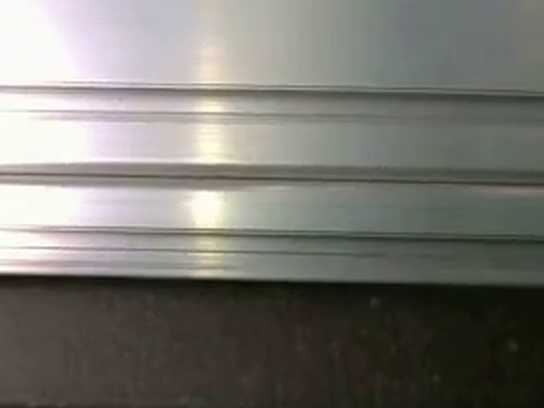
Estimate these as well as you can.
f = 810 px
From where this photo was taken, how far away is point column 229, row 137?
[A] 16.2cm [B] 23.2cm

B

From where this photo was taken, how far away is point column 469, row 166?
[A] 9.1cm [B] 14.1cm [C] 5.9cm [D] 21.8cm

D

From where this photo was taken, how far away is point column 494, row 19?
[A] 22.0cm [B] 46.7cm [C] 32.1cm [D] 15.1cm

A

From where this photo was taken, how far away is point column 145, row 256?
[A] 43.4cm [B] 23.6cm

B

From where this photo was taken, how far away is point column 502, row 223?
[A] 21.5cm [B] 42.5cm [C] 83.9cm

A

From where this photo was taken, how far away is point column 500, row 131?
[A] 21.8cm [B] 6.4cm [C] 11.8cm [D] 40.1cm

A

